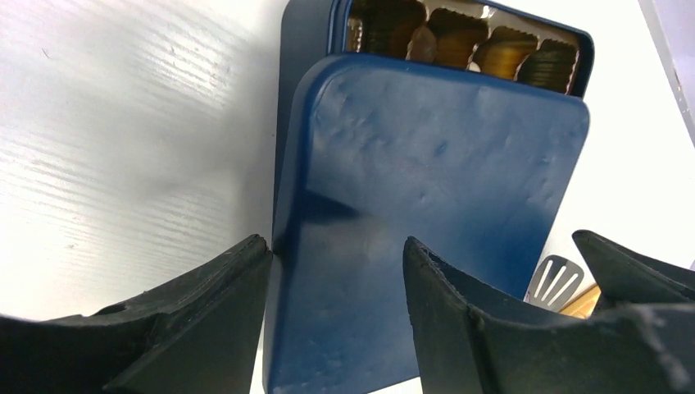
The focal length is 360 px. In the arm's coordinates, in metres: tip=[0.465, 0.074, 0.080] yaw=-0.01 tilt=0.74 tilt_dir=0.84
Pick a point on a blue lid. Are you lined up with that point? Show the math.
Blue lid: at (433, 151)
Going straight down, the gripper lands at: (331, 240)
Offset right in the image: about 0.050 m
Offset up in the image: about 0.033 m
Image right, in the arm's axes = (cos(yaw), sin(yaw)) = (cos(-0.01), sin(-0.01)) = (1.000, -0.010)
Image up, in the arm's axes = (-sin(yaw), cos(yaw)) = (0.010, 1.000)
Move = offset right * image right + offset up * image up = 0.050 * (1.000, -0.010) + 0.033 * (0.010, 1.000) = (0.050, 0.033) m
Goal = tip + move = (0.465, 0.074) + (0.050, 0.033) = (0.515, 0.107) m
Distance to move = sqrt(0.050^2 + 0.033^2) = 0.060 m
Lined up (within 0.02 m)? 0.060 >= 0.02, so no
